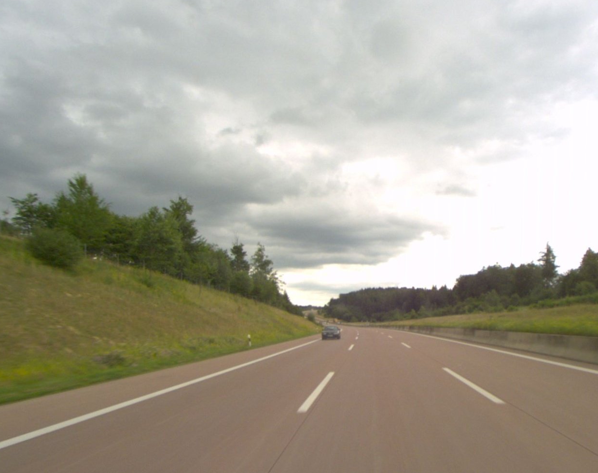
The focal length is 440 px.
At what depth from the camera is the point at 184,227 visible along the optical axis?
82821 millimetres

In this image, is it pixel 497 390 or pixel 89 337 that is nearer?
pixel 497 390

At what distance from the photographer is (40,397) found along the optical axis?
11489mm

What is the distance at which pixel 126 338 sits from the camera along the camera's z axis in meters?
25.9

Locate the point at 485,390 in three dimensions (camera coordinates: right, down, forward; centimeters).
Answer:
(428, 344, 906)

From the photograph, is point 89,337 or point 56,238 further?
point 56,238

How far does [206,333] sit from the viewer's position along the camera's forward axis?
37.4m

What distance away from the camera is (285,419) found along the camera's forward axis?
7386 mm

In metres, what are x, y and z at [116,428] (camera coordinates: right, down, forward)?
(-3.07, 3.28, 7.56)

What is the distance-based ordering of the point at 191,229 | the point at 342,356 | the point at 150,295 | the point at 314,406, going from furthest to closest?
1. the point at 191,229
2. the point at 150,295
3. the point at 342,356
4. the point at 314,406

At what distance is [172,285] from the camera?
182ft

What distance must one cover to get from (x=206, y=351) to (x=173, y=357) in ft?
11.5

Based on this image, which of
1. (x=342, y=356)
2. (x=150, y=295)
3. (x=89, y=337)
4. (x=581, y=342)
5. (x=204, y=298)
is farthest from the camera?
(x=204, y=298)

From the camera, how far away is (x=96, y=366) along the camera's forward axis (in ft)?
58.7

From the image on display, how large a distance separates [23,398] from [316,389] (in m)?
7.13

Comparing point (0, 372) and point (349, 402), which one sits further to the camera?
point (0, 372)

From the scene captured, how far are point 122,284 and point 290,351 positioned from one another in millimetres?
19807

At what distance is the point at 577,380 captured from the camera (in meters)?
9.54

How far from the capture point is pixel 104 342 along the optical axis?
77.6 ft

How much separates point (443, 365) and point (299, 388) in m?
6.25

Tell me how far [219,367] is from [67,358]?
634 centimetres

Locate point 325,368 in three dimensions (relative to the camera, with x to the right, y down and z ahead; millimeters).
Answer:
(989, 4732, 15291)

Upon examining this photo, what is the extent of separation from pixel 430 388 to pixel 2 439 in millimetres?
8215
